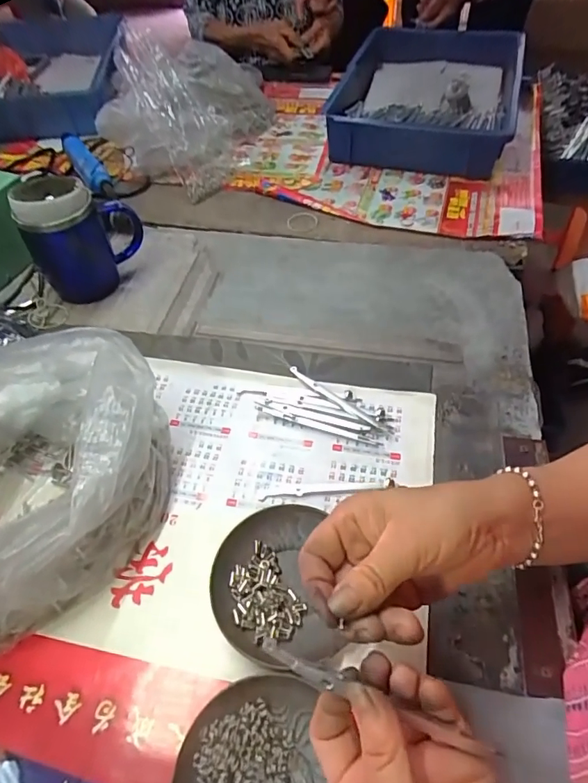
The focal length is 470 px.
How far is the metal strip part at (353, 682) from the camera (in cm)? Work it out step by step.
Edge pixels: (261, 649), (492, 750)
True size ~ 12.5 cm
Size in pixels = sqrt((492 - 261)**2 + (750 - 649)**2) = 252 px
Depth = focal length * true size / size in pixels = 470 * 12.5 / 252 = 23.3 cm
